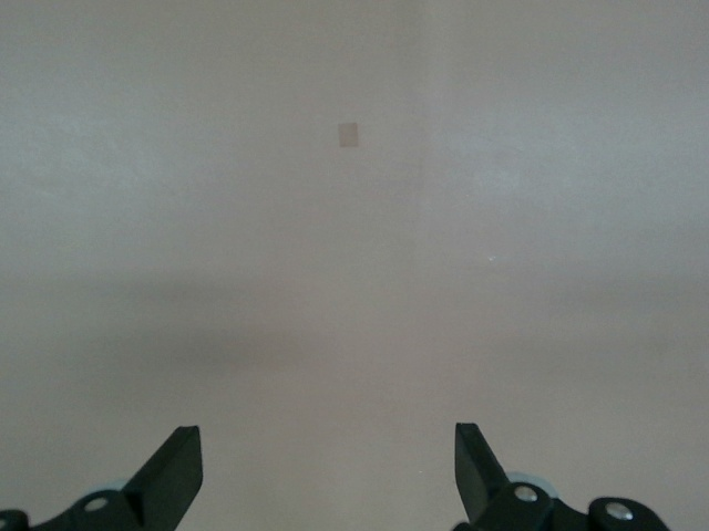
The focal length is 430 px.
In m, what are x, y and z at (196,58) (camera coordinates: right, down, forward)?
(-0.198, -0.261, 0.523)

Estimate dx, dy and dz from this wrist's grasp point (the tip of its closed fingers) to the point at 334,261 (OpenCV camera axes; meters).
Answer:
(-0.021, -0.074, 0.399)

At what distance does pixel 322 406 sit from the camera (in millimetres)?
591

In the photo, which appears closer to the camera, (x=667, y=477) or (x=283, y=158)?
(x=283, y=158)

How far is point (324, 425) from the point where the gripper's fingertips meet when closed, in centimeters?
45.8

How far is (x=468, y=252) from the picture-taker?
0.566m

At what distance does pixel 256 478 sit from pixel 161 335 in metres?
0.241

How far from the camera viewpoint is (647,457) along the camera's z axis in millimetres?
612

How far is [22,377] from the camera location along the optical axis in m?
0.571

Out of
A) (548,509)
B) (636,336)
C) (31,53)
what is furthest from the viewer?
(636,336)

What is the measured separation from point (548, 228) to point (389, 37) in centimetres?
31.8

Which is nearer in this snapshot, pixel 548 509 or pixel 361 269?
pixel 548 509

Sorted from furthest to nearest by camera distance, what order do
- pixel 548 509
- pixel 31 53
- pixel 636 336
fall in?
pixel 636 336
pixel 31 53
pixel 548 509

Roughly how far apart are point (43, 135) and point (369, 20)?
0.429 meters

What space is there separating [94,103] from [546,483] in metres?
0.793

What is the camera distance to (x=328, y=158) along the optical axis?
0.545m

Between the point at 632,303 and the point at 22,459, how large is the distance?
86.2 centimetres

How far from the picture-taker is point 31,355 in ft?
1.862

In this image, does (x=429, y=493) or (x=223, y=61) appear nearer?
(x=223, y=61)

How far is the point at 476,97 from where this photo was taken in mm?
539

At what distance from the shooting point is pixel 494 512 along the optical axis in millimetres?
100

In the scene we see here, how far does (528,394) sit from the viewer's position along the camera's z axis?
0.596 m

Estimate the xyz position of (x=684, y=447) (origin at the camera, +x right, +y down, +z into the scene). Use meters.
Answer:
(0.468, 0.255, 0.611)

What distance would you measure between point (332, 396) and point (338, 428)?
4.8 centimetres

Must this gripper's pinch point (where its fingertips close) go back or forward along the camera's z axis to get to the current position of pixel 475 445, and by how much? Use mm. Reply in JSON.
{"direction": "back", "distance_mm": 34}

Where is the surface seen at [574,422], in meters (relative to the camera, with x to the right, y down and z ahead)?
(0.306, 0.215, 0.603)

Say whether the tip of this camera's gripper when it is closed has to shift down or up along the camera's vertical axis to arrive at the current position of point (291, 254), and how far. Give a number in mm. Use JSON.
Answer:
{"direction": "up", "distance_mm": 82}
